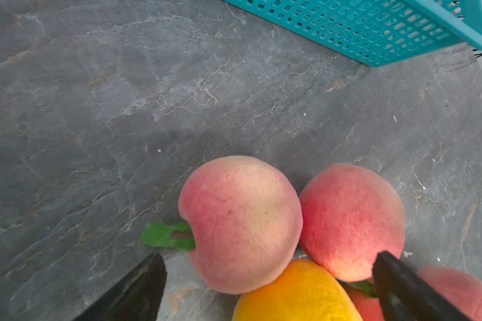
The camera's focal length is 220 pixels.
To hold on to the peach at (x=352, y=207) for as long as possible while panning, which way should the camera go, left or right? right
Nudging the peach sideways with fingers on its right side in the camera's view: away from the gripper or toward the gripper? toward the gripper
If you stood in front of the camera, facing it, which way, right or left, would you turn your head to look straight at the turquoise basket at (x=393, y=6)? left
